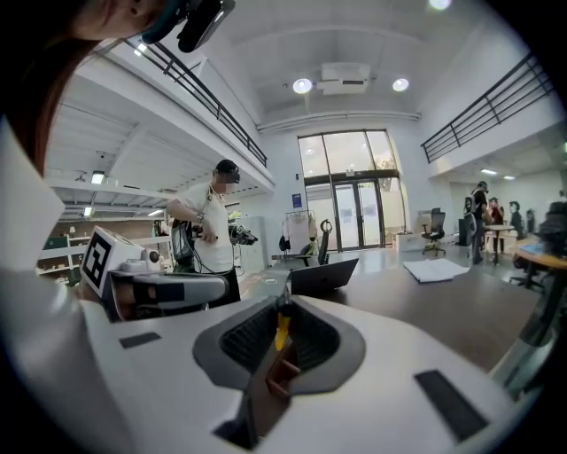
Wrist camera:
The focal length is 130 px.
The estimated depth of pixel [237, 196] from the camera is 14.8 feet.
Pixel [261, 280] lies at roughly 9.1 feet from the camera.
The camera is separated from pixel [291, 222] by 13.5 feet.
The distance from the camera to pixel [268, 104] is 11.6 feet.
